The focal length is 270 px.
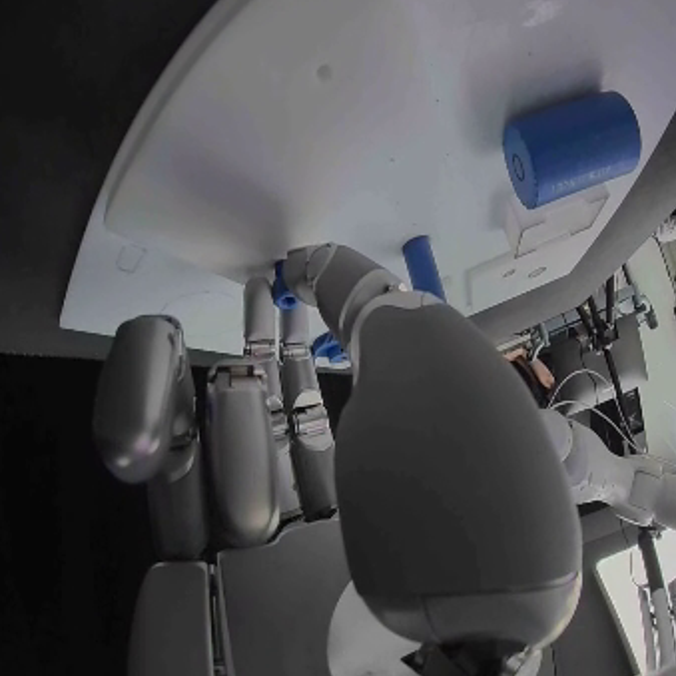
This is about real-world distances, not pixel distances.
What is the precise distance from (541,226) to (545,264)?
13.5 centimetres

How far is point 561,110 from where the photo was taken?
0.074 m

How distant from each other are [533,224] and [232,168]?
161mm

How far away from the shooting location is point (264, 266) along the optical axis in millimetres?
147

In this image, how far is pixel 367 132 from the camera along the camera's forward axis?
90 millimetres

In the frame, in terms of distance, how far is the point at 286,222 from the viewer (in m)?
0.122

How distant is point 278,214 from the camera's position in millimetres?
116

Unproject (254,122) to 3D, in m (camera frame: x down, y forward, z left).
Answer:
(-0.056, 0.075, 0.028)

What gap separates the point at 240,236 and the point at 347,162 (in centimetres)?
5.6

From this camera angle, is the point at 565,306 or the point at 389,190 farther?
the point at 565,306

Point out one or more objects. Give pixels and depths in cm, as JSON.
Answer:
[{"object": "cylinder", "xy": [569, 148], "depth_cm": 7.3}]

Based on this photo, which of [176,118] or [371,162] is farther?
[371,162]

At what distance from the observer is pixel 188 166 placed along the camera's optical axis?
0.262 feet

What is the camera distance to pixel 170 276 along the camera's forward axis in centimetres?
13.1

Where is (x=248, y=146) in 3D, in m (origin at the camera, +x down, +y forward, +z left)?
(-0.053, 0.082, 0.031)

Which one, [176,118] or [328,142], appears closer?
[176,118]

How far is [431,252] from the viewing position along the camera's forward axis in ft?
0.467
